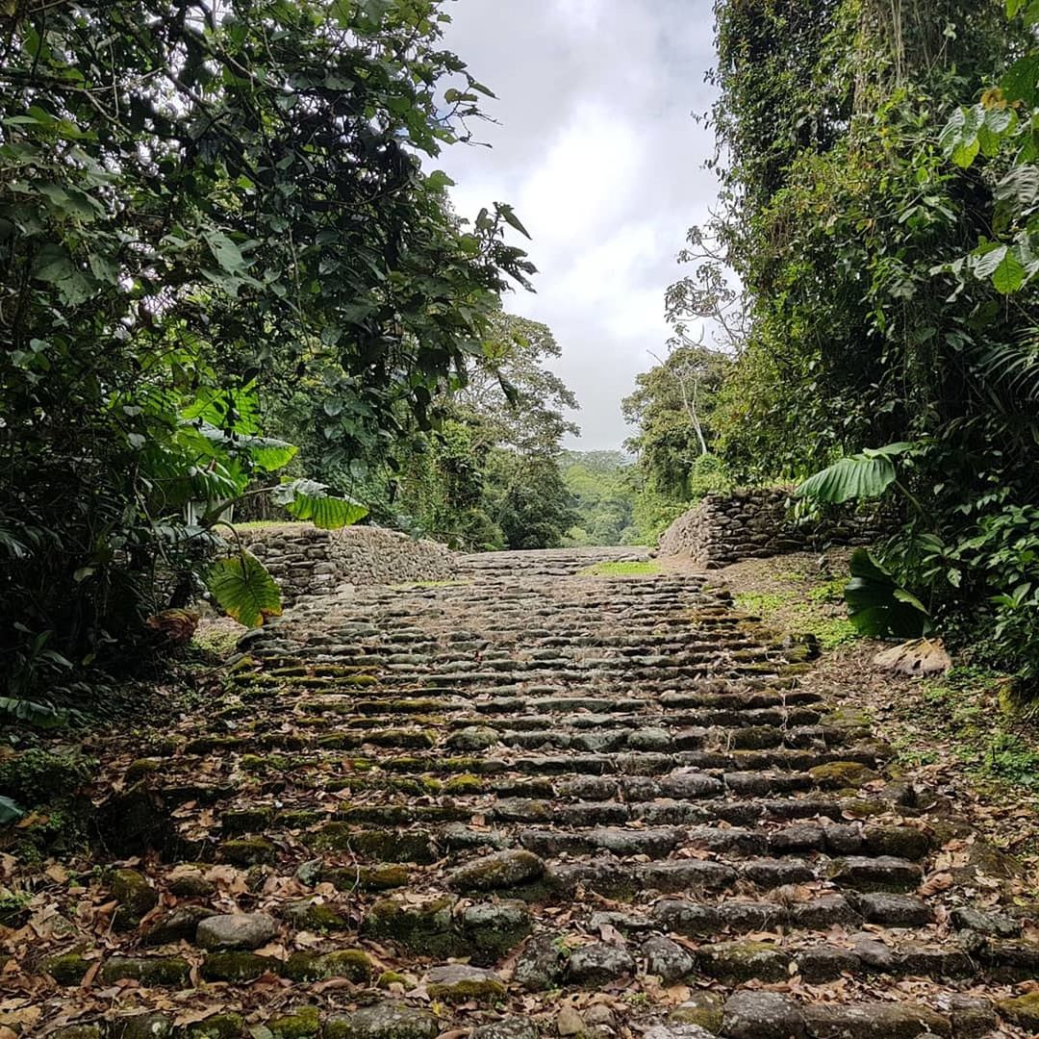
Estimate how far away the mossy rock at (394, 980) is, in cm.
235.0
